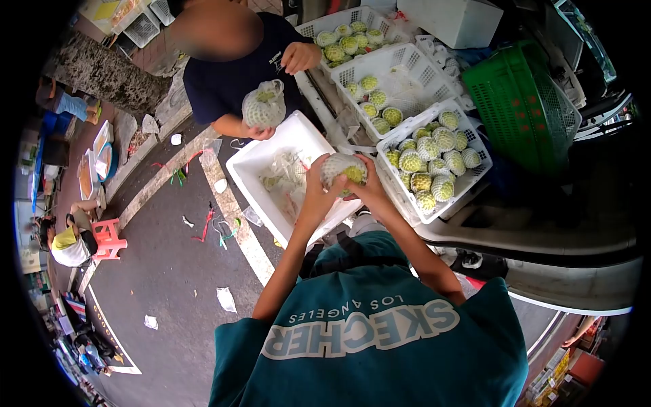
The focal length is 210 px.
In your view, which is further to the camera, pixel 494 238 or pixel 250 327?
pixel 494 238

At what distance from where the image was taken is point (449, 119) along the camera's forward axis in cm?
75.1

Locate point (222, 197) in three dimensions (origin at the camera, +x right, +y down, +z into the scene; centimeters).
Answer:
(-77.4, -2.1, 132.9)

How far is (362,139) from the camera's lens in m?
0.899

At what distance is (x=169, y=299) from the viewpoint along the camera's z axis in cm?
127.7

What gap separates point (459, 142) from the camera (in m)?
0.775

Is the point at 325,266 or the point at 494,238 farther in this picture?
the point at 494,238

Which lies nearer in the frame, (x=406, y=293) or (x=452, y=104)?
(x=406, y=293)

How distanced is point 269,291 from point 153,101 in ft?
5.901

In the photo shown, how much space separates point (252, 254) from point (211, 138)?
0.910 m

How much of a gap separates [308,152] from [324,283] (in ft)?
3.070

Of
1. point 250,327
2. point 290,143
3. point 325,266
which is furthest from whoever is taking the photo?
point 290,143

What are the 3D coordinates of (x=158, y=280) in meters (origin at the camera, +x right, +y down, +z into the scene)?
(-1.549, 0.718, 1.271)

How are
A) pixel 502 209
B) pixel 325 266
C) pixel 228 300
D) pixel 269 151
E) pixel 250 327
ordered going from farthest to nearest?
pixel 228 300
pixel 269 151
pixel 502 209
pixel 325 266
pixel 250 327

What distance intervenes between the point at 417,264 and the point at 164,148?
1.954m

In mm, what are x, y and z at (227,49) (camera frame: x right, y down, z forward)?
(-228, -327, 321)

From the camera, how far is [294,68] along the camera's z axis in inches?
13.46

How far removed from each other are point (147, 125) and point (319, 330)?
189.8 cm

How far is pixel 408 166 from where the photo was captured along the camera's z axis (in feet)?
2.472

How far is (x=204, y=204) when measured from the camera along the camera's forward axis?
4.382ft

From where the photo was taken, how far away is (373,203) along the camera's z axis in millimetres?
373

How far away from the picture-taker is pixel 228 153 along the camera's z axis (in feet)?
4.376

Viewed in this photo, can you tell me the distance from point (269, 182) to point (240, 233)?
504 mm
